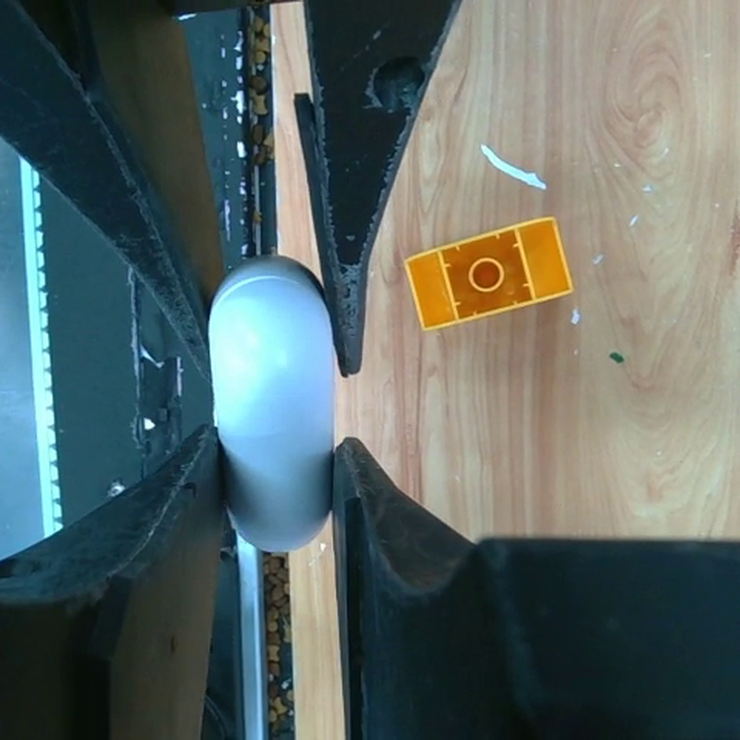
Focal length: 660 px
The horizontal direction the orange block at pixel (500,270) must move in the image to reach the smooth white oval charging case at pixel (269,324) is left.
the depth move for the smooth white oval charging case at pixel (269,324) to reach the orange block at pixel (500,270), relative to the camera, is farther
